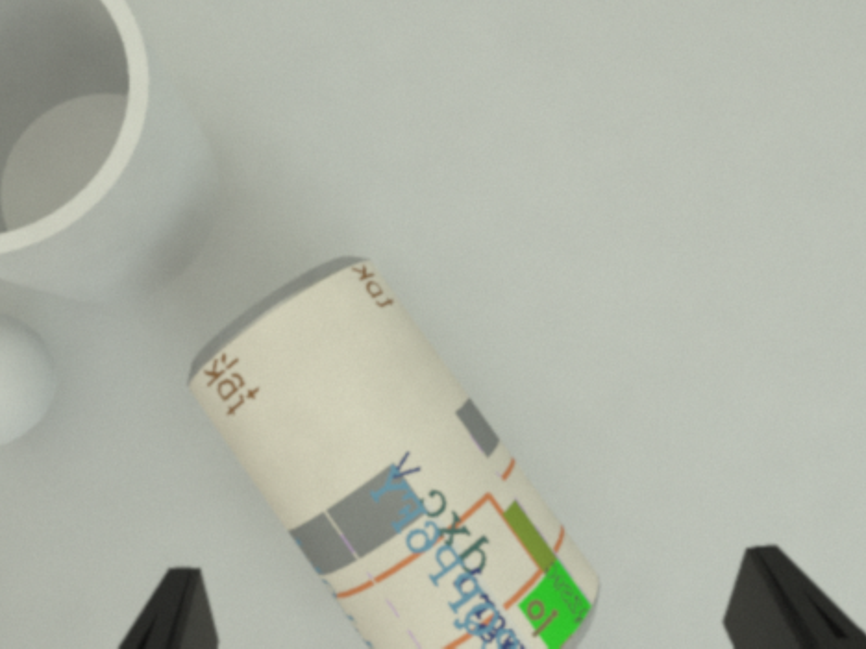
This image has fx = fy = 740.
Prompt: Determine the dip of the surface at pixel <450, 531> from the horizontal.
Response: 10°

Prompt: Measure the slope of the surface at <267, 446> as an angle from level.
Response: 40°

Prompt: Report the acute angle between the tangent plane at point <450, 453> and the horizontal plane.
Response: 32°

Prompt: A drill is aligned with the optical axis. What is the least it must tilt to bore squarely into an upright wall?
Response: 82°

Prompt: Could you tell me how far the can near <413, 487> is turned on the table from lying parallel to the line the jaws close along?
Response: 56°

